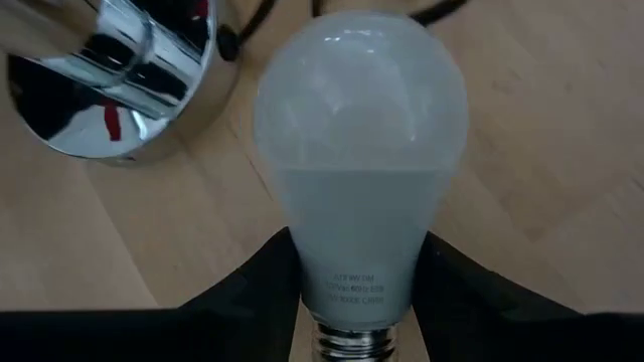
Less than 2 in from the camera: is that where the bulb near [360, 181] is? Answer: No.
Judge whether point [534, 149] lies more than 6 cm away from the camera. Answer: Yes.
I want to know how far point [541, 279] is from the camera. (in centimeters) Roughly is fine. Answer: Approximately 11 cm.
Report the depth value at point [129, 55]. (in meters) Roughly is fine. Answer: Estimated at 0.12 m.
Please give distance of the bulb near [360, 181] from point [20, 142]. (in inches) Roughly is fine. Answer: The distance is about 7 in.
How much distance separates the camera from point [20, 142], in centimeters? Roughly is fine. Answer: Somewhere near 16 cm.
